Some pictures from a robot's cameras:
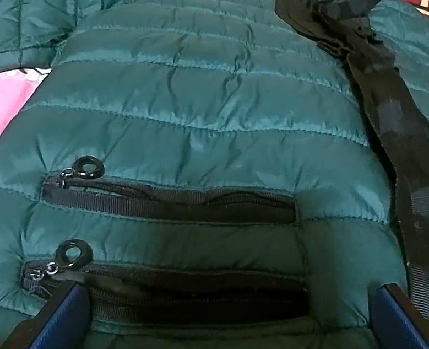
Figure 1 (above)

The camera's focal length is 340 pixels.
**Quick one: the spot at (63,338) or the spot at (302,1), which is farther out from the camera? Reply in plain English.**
Comparing the spot at (63,338) and the spot at (302,1), the more distant object is the spot at (302,1).

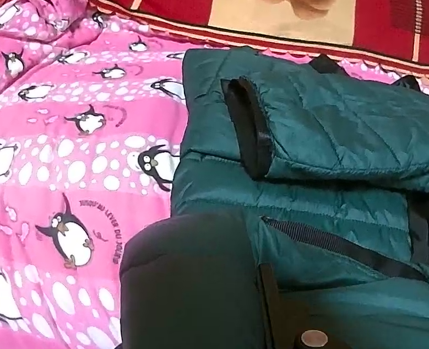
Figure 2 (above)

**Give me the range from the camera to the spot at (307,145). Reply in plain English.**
The spot at (307,145) has a depth from the camera of 23.6 cm.

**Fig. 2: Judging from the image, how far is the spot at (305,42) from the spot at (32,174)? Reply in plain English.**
In the real scene, the spot at (305,42) and the spot at (32,174) are separated by 49.9 cm, point to point.

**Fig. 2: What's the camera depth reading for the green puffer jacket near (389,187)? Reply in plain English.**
The estimated depth of the green puffer jacket near (389,187) from the camera is 26.2 cm.

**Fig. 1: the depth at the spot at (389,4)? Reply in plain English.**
From where the picture was taken, the spot at (389,4) is about 32.1 cm away.

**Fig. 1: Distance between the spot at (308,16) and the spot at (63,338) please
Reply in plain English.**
From the spot at (308,16) to the spot at (63,338) it is 33.3 cm.

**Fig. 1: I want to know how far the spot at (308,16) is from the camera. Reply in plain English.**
The distance from the camera to the spot at (308,16) is 30.6 cm.

